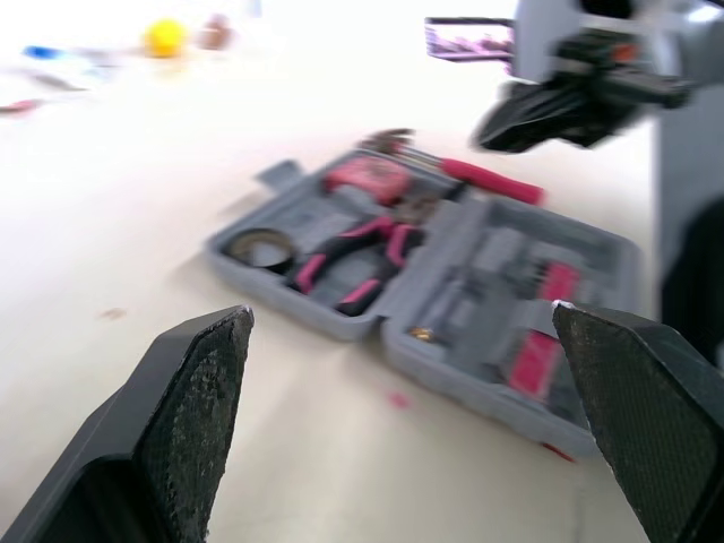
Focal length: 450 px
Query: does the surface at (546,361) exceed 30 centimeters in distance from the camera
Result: no
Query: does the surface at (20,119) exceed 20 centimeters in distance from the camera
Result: yes
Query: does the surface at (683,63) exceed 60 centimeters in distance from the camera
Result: no
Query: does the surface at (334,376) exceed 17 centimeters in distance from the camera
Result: yes
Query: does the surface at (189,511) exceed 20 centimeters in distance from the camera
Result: no
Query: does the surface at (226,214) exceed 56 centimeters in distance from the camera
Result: no
